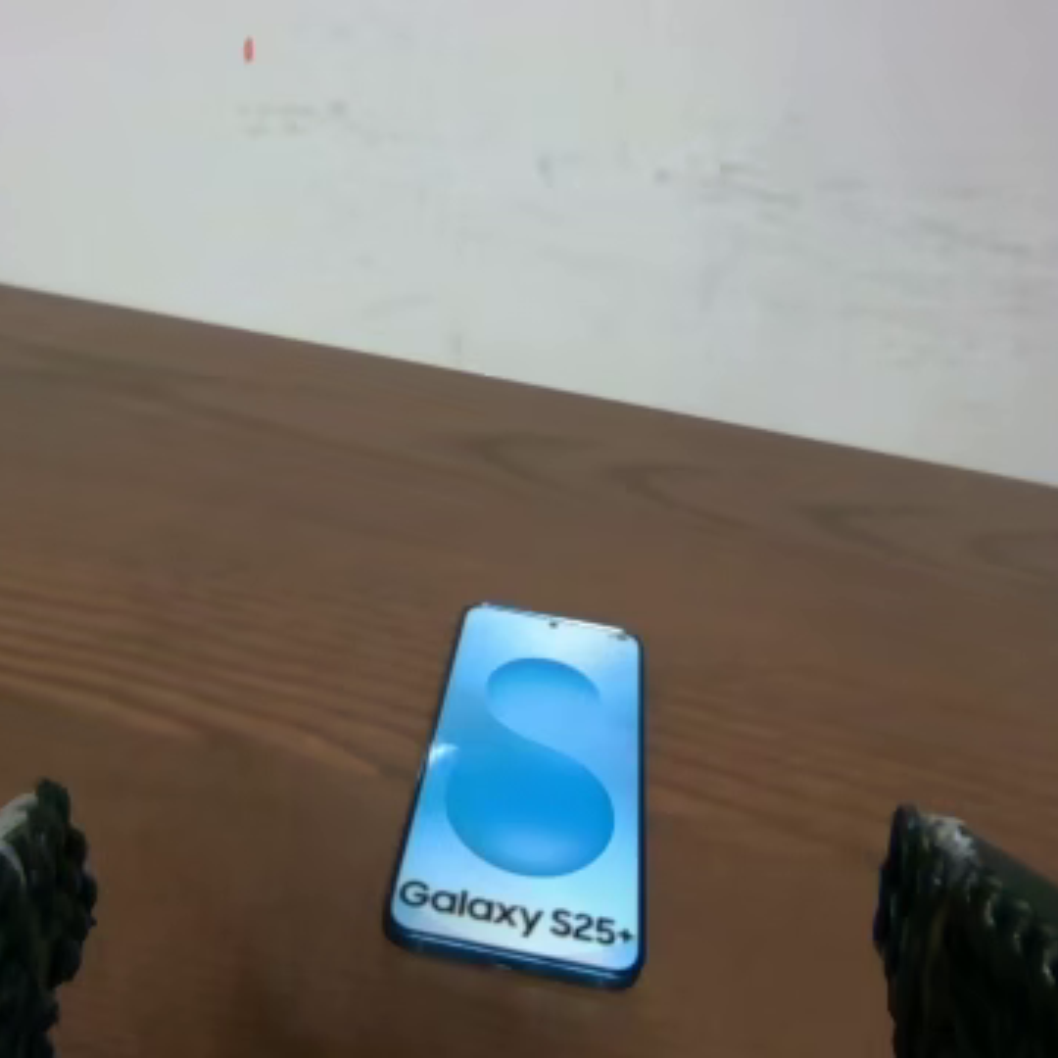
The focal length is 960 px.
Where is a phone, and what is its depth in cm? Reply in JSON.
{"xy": [530, 786], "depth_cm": 31.4}
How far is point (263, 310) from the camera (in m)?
0.608
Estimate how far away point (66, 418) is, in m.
0.485
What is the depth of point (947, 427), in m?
0.607
